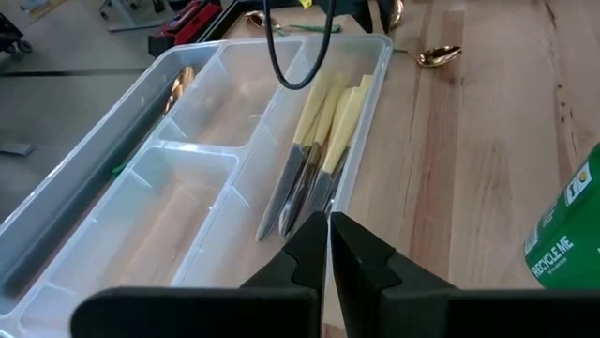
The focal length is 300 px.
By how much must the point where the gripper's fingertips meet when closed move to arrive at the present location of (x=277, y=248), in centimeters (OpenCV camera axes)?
(-3.1, 4.8, 15.7)

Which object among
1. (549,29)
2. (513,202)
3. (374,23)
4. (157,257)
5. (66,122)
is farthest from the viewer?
(66,122)

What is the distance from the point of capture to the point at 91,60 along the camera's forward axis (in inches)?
112.74

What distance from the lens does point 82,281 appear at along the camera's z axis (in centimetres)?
28.0

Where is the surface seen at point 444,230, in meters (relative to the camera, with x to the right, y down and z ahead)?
(0.117, 0.048, 0.248)

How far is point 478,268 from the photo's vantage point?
22.4 cm

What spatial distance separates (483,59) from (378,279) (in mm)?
390

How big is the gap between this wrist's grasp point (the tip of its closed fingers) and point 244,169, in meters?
0.180

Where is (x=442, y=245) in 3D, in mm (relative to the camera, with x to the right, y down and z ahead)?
(112, 59, 242)

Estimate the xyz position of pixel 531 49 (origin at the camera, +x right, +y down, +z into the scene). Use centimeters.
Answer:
(26.6, -14.2, 34.9)

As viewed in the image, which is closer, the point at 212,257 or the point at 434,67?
the point at 212,257

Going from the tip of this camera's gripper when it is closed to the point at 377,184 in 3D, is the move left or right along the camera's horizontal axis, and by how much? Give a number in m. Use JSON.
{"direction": "right", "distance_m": 0.062}

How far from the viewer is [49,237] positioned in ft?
1.112

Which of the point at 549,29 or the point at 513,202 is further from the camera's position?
the point at 549,29

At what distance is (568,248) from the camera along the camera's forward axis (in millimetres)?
164

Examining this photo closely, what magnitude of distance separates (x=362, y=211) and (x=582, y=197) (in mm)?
156

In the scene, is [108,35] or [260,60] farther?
[108,35]

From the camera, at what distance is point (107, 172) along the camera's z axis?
1.288 feet

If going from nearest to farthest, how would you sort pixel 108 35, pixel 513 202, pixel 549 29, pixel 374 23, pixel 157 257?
pixel 513 202
pixel 157 257
pixel 549 29
pixel 374 23
pixel 108 35

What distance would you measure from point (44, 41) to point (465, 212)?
4674 millimetres

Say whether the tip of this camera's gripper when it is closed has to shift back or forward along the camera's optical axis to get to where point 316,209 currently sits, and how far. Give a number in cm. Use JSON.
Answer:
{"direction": "forward", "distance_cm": 17.2}

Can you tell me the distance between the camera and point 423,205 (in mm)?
266

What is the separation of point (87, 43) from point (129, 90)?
3.577 meters

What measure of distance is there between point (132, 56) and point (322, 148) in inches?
118.17

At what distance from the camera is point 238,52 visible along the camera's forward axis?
403 mm

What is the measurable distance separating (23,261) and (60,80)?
3229 mm

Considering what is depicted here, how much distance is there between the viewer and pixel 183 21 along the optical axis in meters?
1.761
